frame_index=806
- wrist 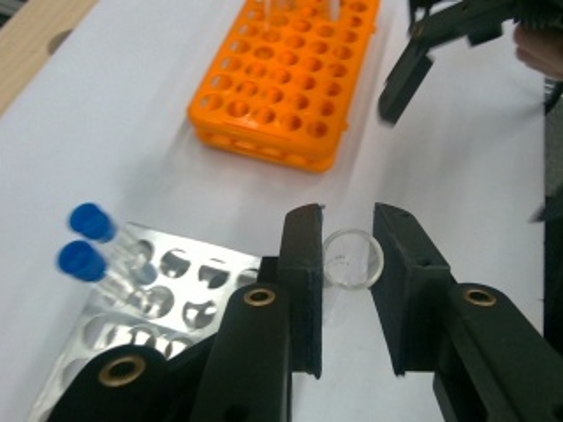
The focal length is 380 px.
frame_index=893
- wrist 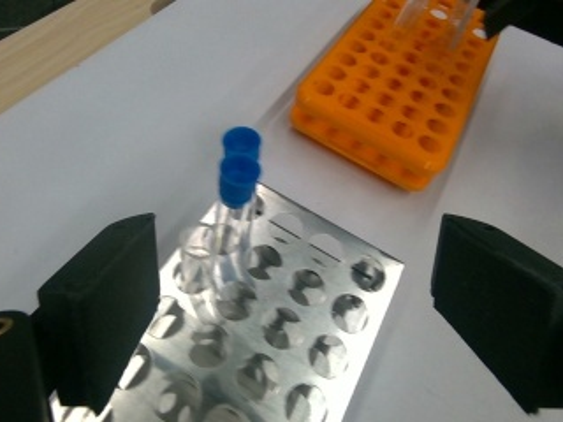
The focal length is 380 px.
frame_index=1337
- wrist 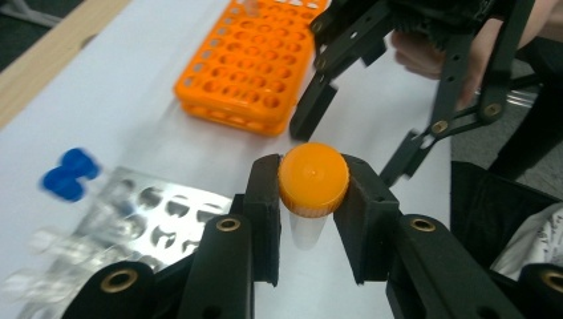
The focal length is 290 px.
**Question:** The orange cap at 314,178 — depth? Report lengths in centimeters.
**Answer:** 9.0

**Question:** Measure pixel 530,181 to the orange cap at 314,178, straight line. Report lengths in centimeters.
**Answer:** 134.7

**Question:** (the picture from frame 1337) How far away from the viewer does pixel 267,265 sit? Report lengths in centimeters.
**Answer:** 8.0

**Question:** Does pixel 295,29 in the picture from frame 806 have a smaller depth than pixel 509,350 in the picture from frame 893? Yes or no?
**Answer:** no

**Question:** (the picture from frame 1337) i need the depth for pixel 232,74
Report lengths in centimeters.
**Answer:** 31.8

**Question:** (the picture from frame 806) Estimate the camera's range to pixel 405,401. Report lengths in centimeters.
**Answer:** 25.9

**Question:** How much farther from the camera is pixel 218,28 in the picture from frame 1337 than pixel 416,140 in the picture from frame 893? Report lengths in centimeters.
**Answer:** 6.9

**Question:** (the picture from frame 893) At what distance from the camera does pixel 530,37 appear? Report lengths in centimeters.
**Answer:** 48.1

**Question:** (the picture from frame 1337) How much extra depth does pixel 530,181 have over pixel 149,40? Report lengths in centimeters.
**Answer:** 66.0

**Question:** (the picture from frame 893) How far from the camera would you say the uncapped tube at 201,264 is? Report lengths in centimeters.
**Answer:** 17.9

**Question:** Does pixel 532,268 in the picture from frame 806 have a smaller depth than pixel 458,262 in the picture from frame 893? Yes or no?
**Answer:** no

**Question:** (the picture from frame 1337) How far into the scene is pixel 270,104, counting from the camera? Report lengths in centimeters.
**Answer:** 30.8

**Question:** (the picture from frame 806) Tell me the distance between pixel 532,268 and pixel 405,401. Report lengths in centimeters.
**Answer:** 15.3

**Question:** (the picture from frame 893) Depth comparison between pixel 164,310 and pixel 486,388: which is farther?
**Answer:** pixel 486,388

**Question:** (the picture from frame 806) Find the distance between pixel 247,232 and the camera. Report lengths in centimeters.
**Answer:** 31.7

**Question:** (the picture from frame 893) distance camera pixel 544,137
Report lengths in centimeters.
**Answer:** 39.1

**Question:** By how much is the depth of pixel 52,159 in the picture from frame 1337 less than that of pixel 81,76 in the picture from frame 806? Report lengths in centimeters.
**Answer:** 8.3

